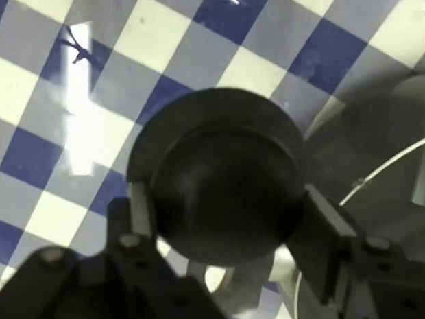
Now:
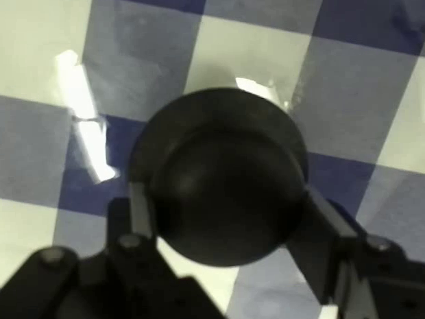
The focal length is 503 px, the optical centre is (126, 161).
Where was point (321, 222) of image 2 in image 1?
on the gripper
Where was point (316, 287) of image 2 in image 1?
on the gripper
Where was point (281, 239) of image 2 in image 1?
on the gripper
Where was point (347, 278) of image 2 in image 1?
on the gripper
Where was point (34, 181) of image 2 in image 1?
out of view
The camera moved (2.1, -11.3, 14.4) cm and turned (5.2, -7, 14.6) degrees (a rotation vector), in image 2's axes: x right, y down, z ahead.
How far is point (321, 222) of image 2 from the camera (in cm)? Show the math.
Same point in image 1: it moves with the camera, so can't triangulate
Depth by eye ≈ 14.3 cm
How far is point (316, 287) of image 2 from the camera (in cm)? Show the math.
Same point in image 1: it moves with the camera, so can't triangulate
Depth by eye ≈ 14.6 cm
